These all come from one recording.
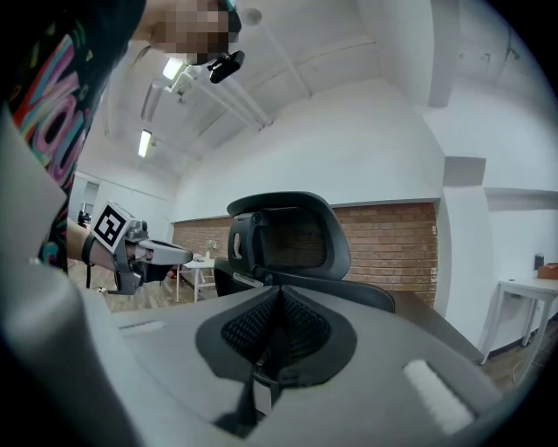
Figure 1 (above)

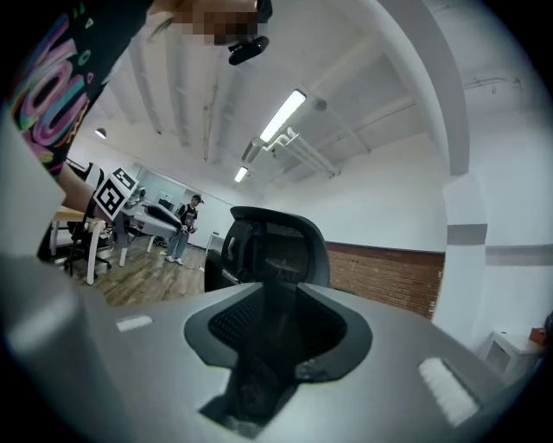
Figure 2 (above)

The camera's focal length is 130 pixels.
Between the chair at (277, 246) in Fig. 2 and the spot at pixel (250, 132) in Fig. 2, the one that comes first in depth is the chair at (277, 246) in Fig. 2.
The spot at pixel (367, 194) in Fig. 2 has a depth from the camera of 1.61 meters.
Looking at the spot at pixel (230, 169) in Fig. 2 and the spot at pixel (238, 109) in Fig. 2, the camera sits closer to the spot at pixel (238, 109) in Fig. 2.
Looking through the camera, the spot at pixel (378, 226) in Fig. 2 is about 1.36 meters away.
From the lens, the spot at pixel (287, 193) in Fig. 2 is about 3.69 meters away.
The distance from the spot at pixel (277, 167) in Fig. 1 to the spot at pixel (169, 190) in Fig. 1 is 3.85 meters.
